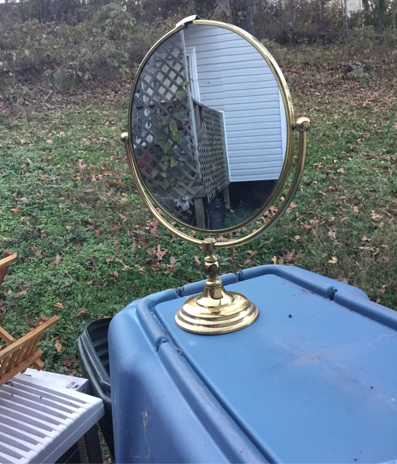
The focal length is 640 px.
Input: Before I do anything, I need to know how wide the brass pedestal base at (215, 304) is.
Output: about 3.8 inches
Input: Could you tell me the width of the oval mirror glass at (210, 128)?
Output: about 7.7 inches
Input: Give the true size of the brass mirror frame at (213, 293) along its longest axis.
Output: about 14.9 inches
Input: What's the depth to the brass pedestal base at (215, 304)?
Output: about 31.7 inches
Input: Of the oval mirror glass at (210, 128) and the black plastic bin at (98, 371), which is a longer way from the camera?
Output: the black plastic bin
